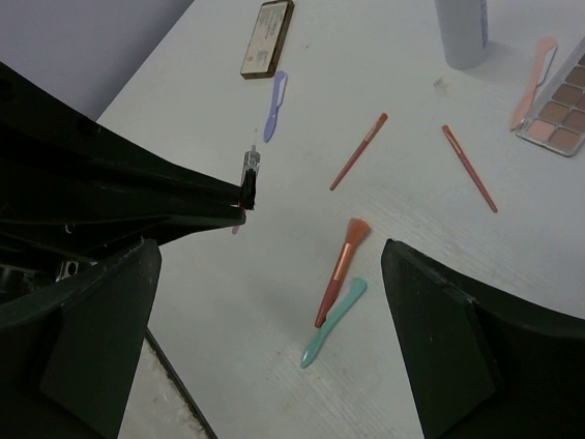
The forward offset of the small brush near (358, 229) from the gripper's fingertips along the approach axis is 6.4 in.
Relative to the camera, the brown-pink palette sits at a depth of 14.6 in.
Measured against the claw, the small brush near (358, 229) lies right.
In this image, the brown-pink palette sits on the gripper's right.
